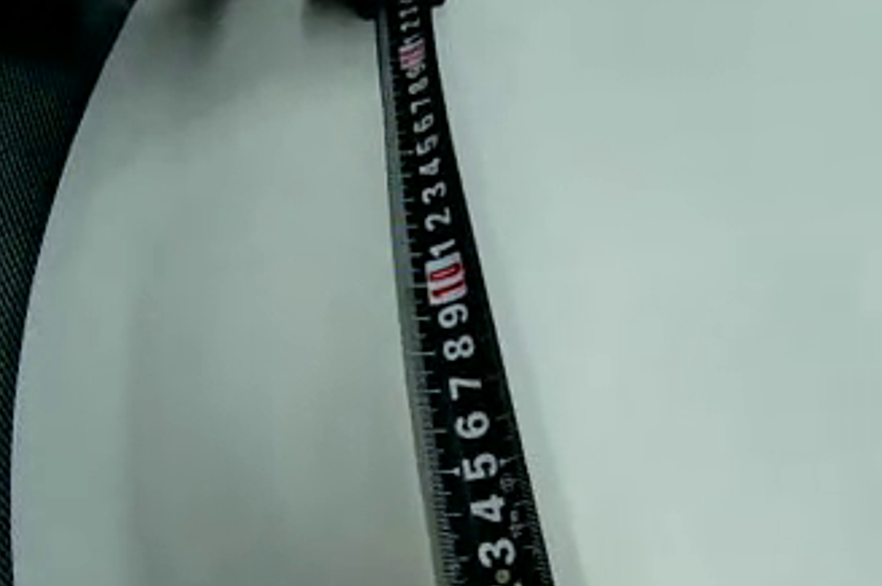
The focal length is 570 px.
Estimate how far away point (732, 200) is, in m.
0.164
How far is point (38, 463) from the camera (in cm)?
14.1
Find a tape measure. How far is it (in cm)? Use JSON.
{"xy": [498, 579], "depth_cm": 11.0}
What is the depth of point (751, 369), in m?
0.146
